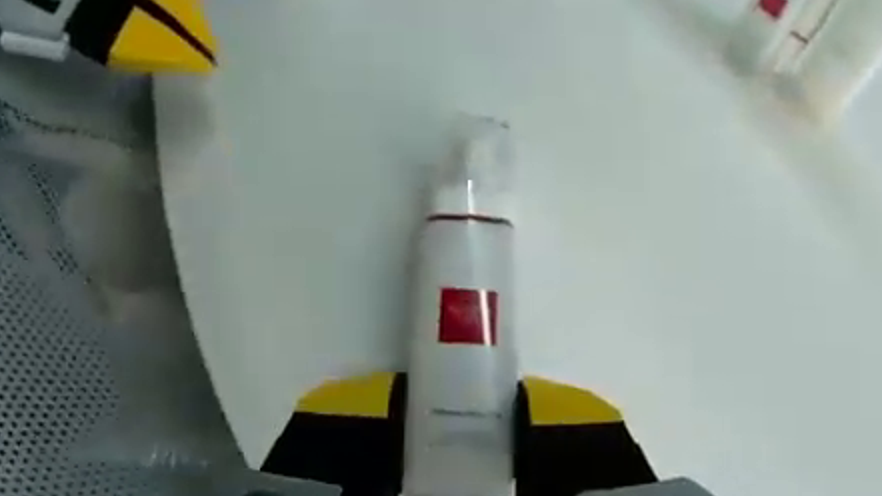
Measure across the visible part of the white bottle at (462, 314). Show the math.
True size ≈ 2.5 cm
Edges: (415, 313), (513, 317)
Apparent size = √((513 - 415)² + (317 - 313)²) = 98 px
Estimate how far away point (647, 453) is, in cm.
11.2
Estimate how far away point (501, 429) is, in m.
0.09
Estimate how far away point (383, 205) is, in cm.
15.5
